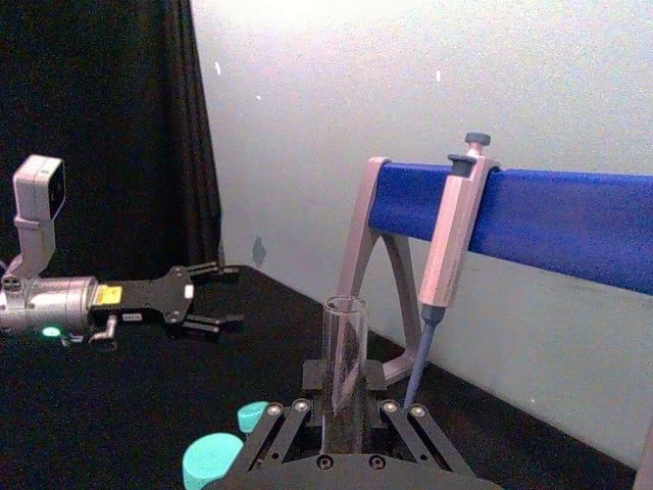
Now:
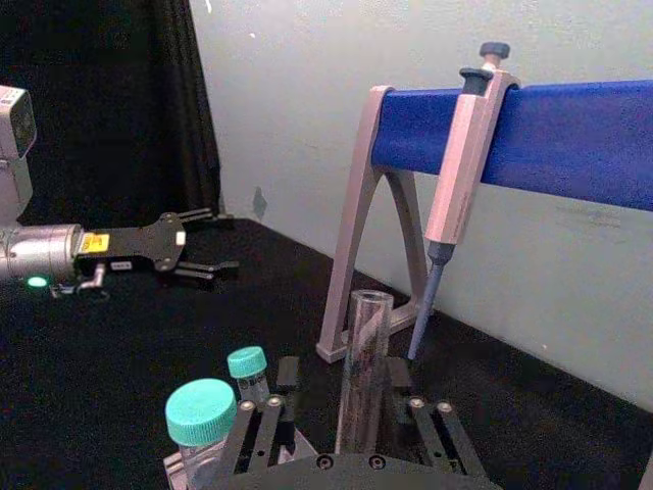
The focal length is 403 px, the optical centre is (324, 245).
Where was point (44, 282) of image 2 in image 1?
[57, 332]
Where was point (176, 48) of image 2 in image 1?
[185, 106]
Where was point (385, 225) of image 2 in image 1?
[380, 279]
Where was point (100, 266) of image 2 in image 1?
[112, 318]
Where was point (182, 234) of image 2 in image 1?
[190, 287]
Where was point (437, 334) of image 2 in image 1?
[431, 387]
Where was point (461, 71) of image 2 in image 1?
[449, 156]
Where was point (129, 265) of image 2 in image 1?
[139, 317]
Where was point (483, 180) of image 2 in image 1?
[470, 249]
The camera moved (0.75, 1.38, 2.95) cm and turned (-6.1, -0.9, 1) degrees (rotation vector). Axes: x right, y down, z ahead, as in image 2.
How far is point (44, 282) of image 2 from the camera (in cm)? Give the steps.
In image 1: (57, 332)
Lens distortion: small
Without the rotation = (57, 332) rotated by (6.1, 0.9, -1) degrees = (72, 292)
Parallax in x = 72 − 44 = 28 px
Pixels from centre = 72 − 324 = -252 px
Depth = (focal length × move right − pixels from centre × move ahead) ÷ parallax = (403 × 0.75 − (-252) × 2.95) ÷ 28 = (302.25 − (-743.4)) ÷ 28 = 1045.65 ÷ 28 = 37.3 cm
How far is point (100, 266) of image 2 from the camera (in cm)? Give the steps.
In image 1: (112, 318)
Lens distortion: small
Without the rotation = (112, 318) rotated by (6.1, 0.9, -1) degrees = (124, 277)
Parallax in x = 124 − 100 = 24 px
Pixels from centre = 124 − 324 = -200 px
Depth = (focal length × move right − pixels from centre × move ahead) ÷ parallax = (403 × 0.75 − (-200) × 2.95) ÷ 24 = (302.25 − (-590)) ÷ 24 = 892.25 ÷ 24 = 37.2 cm
